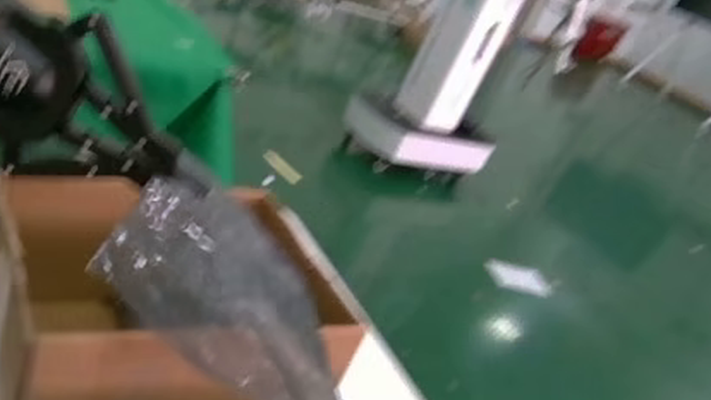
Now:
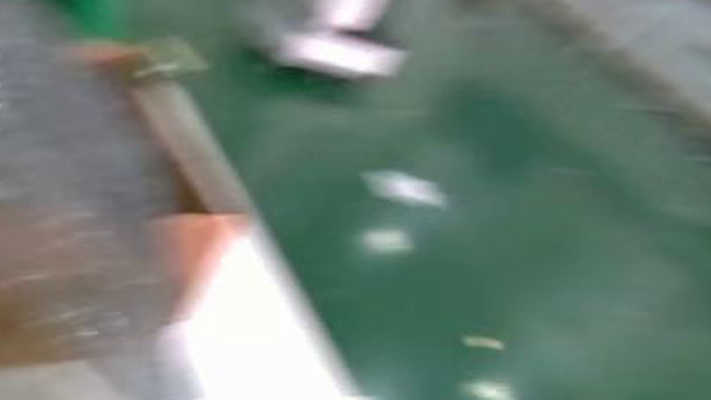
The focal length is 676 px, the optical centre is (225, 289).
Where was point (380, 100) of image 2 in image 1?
[474, 193]
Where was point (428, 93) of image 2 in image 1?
[523, 182]
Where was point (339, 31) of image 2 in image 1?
[428, 133]
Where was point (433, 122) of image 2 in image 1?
[531, 210]
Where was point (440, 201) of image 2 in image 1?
[546, 288]
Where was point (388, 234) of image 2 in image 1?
[500, 325]
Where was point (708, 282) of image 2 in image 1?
out of view
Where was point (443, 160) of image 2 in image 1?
[545, 247]
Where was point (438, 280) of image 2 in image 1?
[552, 368]
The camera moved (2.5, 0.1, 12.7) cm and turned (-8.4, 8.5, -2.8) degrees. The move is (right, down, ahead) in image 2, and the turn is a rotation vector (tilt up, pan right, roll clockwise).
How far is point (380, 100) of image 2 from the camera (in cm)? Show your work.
In image 1: (474, 193)
Lens distortion: small
With the camera's turn undone = (474, 193) rotated by (8.4, -8.5, 2.8) degrees = (377, 105)
Parallax in y = 105 - 100 = 5 px, too small to triangulate
Depth ≈ 345.5 cm
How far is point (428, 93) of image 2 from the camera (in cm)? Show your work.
In image 1: (523, 182)
Lens distortion: small
With the camera's turn undone = (523, 182) rotated by (8.4, -8.5, 2.8) degrees = (424, 98)
Parallax in y = 98 - 93 = 5 px, too small to triangulate
Depth ≈ 386.0 cm
